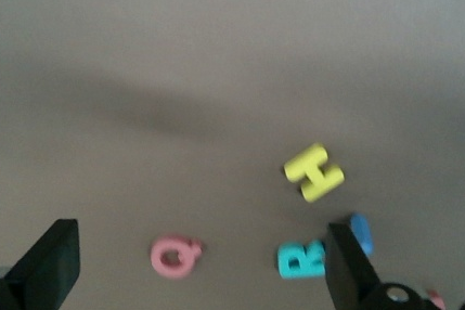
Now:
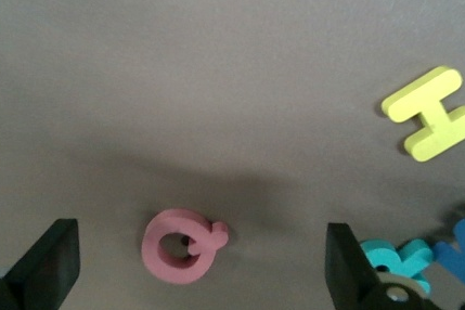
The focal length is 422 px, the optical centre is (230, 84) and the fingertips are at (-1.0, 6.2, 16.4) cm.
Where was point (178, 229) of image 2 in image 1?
[171, 245]
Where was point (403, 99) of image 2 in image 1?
[294, 164]
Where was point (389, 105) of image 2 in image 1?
[286, 168]
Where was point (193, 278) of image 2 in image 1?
[183, 274]
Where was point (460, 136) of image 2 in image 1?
[329, 186]
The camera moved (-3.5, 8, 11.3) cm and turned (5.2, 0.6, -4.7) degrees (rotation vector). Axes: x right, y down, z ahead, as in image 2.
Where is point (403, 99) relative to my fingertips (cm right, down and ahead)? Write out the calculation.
In image 1: (294, 164)
Lens distortion: small
Corrected for the turn = (294, 164) rotated by (-5.2, -0.6, 4.7) degrees = (282, 209)
Parallax in x = 282 - 403 = -121 px
Pixels from centre = 282 - 230 = 52 px
Depth = (focal length * move right - pixels from centre * move ahead) / parallax = (422 * (-3.5) - 52 * 11.3) / (-121) = (-1477 - 587.6) / (-121) = -2064.6 / (-121) = 17.1 cm
Right of the camera = (x - centre x) * depth / focal length = (403 - 230) * 17.1 / 422 = 7.0 cm
Down from the camera = (y - centre y) * depth / focal length = (99 - 84) * 17.1 / 422 = 0.6 cm
From the fingertips = (right, down, depth) - fingertips = (7.0, 0.6, 17.1) - (-1.0, 6.2, 16.4) = (8.0, -5.6, 0.7) cm
Would closing now pinch that exact spot? no
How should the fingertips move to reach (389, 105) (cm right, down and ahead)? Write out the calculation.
In image 1: (286, 168)
Lens distortion: small
Corrected for the turn = (286, 168) rotated by (-5.2, -0.6, 4.7) degrees = (274, 213)
Parallax in x = 274 - 389 = -115 px
Pixels from centre = 274 - 230 = 44 px
Depth = (focal length * move right - pixels from centre * move ahead) / parallax = (422 * (-3.5) - 44 * 11.3) / (-115) = (-1477 - 497.2) / (-115) = -1974.2 / (-115) = 17.2 cm
Right of the camera = (x - centre x) * depth / focal length = (389 - 230) * 17.2 / 422 = 6.5 cm
Down from the camera = (y - centre y) * depth / focal length = (105 - 84) * 17.2 / 422 = 0.9 cm
From the fingertips = (right, down, depth) - fingertips = (6.5, 0.9, 17.2) - (-1.0, 6.2, 16.4) = (7.5, -5.3, 0.8) cm
Would closing now pinch that exact spot? no
